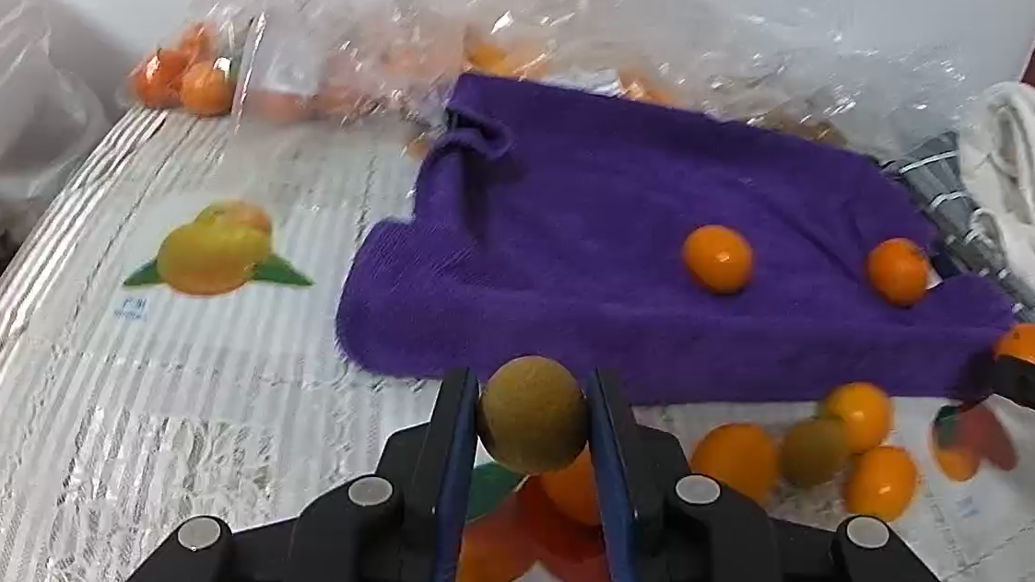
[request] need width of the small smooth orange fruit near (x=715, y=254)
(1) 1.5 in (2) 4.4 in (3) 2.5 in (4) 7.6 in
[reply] 1
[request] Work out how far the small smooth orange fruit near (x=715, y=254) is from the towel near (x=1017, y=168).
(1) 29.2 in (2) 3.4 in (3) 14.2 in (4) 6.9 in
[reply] 3
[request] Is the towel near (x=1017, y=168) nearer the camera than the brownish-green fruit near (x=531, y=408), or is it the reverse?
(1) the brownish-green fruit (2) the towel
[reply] 1
